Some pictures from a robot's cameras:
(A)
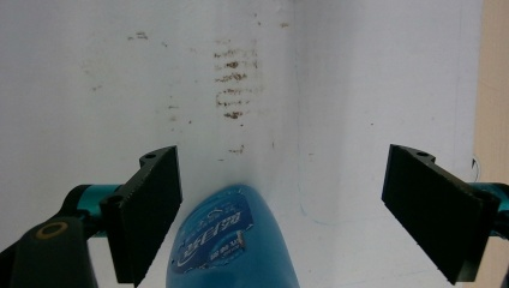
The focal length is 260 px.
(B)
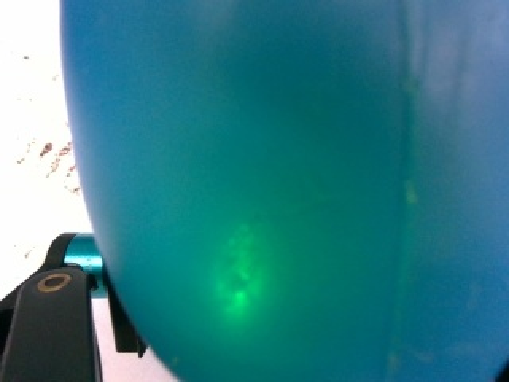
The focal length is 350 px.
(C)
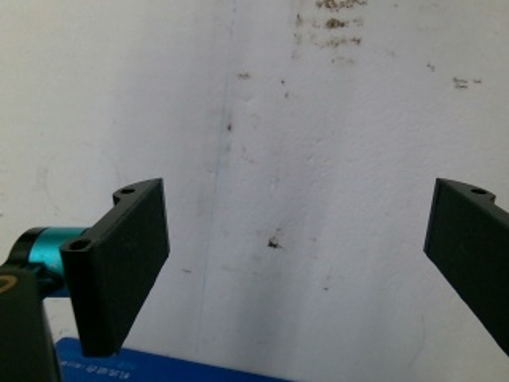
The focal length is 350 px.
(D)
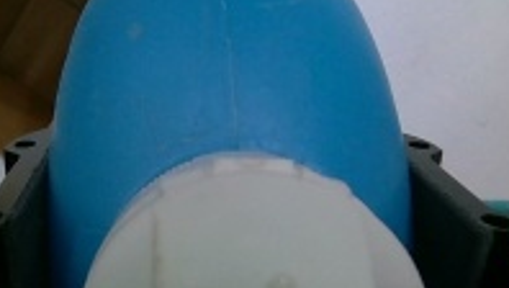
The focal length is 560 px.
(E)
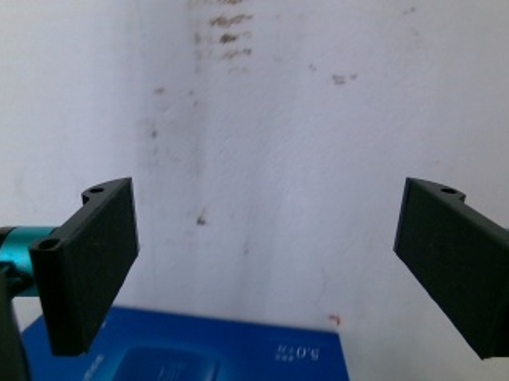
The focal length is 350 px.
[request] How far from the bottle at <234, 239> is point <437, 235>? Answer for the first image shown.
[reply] approx. 10.7 centimeters
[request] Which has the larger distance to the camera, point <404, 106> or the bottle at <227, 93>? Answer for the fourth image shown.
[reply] point <404, 106>
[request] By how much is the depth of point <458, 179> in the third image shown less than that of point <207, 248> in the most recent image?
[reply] 7.8 centimeters
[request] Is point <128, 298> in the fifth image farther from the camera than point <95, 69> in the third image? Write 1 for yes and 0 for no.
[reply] 1
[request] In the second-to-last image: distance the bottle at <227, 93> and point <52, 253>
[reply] approx. 3.9 centimeters
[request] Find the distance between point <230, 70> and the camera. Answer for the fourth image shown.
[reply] approx. 8.3 centimeters
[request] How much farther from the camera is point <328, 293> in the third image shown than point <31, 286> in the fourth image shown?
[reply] 13.2 centimeters
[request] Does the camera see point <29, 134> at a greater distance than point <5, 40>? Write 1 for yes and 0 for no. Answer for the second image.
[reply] 0
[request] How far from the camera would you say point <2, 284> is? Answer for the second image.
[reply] approx. 16.9 centimeters
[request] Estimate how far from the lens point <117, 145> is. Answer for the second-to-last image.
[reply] approx. 8.0 centimeters
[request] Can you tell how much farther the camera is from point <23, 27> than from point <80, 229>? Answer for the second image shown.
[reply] approx. 6.9 centimeters
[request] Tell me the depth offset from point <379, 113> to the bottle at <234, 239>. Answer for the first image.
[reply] approx. -11.2 centimeters
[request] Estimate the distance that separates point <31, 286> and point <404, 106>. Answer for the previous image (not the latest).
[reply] approx. 38.0 centimeters
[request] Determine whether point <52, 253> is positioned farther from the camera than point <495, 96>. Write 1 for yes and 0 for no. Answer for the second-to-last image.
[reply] 0
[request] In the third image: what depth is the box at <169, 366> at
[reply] approx. 22.1 centimeters
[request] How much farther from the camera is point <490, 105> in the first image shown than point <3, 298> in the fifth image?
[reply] 24.3 centimeters
